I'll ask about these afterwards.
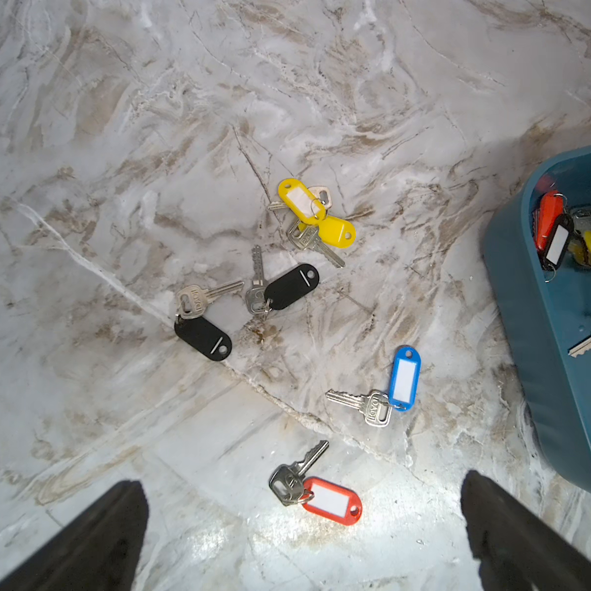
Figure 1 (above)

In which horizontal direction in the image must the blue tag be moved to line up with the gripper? Left
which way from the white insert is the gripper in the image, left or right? Left
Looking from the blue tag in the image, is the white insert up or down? Down
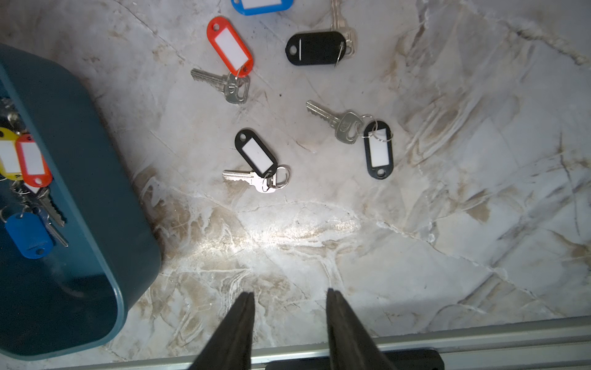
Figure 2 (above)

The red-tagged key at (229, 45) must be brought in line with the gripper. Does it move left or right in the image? Right
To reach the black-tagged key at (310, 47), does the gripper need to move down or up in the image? Up
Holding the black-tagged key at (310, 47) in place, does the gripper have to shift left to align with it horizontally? No
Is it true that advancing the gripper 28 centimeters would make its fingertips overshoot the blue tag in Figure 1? Yes
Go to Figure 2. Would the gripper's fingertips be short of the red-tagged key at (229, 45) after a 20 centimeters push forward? No
